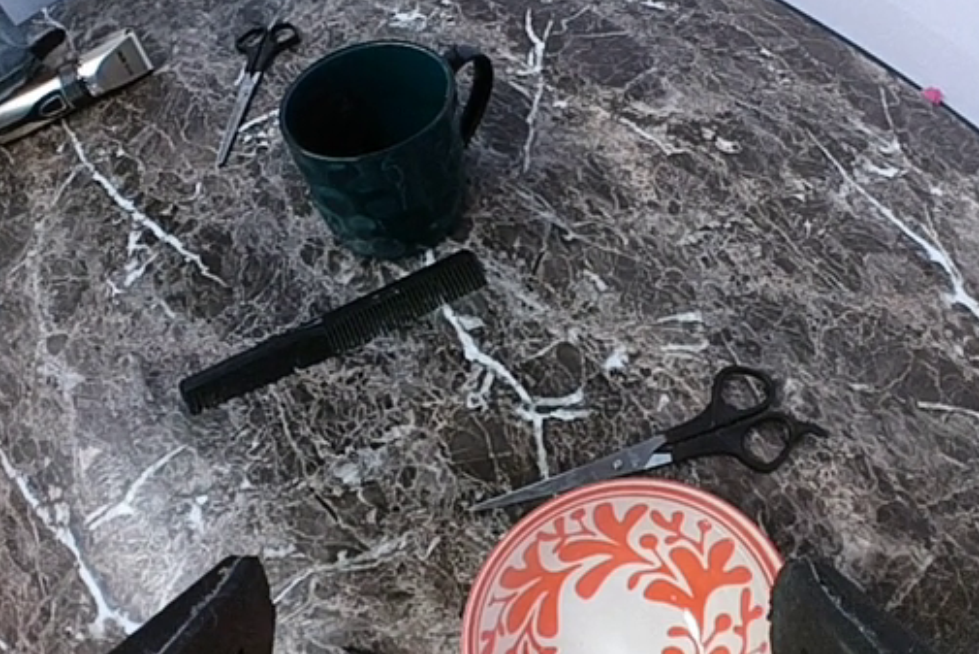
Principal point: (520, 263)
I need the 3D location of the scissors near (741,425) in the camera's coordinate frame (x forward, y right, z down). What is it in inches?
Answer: (11.3, 4.0, 2.9)
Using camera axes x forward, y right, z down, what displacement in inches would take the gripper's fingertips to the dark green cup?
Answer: (10.9, -3.3, -5.1)
